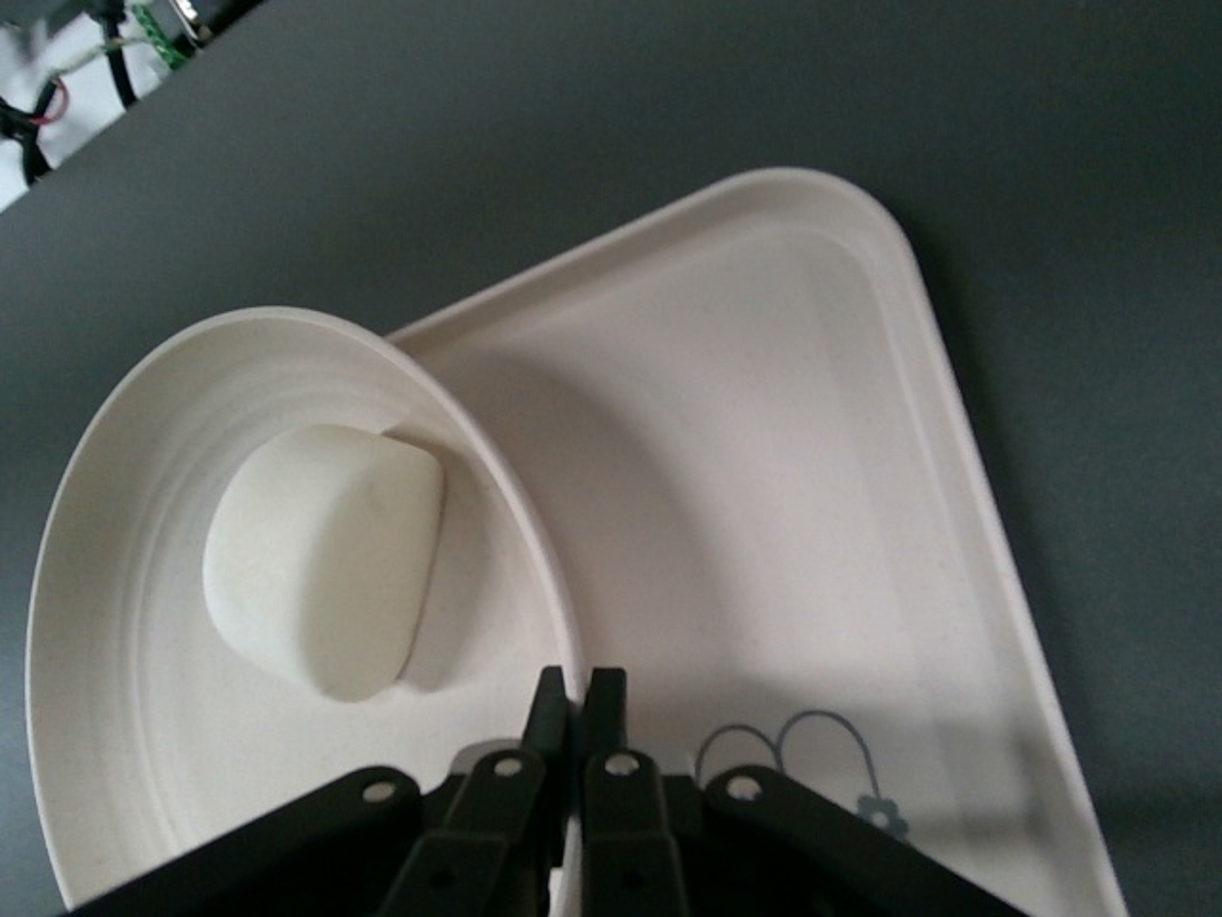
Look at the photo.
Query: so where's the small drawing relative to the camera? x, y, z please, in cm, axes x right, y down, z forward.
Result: [4.3, 6.4, 16.0]
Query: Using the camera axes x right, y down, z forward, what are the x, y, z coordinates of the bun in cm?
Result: [-6.9, 2.2, 17.3]
